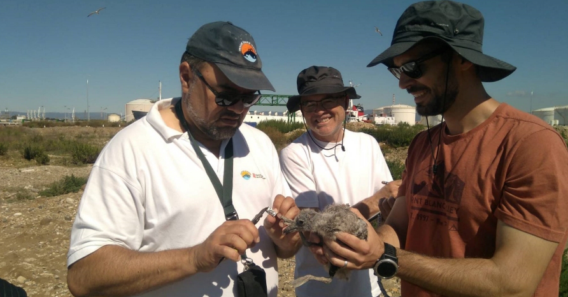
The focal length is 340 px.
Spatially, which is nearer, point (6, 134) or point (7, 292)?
point (7, 292)

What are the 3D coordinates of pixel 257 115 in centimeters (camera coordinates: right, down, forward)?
(-477, -591, 6182)

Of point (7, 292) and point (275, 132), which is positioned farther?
point (275, 132)

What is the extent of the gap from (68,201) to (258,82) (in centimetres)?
1004

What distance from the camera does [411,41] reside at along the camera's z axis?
212 centimetres

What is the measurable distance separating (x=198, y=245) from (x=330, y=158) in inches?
77.0

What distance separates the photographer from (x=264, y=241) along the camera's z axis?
2.47m

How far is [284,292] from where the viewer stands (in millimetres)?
5644

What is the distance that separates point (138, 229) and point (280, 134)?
87.8ft

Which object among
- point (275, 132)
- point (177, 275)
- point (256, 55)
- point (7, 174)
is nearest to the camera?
point (177, 275)

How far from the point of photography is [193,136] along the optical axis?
95.8 inches

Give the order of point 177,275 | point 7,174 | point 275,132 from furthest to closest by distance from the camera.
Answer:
point 275,132 → point 7,174 → point 177,275

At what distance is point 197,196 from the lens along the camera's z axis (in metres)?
2.15

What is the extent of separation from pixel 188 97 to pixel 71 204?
954 cm

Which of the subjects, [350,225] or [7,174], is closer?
[350,225]

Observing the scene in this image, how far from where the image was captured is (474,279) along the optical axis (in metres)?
1.77

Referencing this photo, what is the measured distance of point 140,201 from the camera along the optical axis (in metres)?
2.03

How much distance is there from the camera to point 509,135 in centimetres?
188

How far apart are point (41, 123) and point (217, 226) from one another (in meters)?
69.8

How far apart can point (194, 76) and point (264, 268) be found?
1415 mm

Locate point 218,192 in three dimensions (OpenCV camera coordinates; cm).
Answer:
(-43, 29, 224)

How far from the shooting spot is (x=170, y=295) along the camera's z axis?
6.72ft

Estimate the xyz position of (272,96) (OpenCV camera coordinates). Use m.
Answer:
(-1.96, -8.60, 56.85)
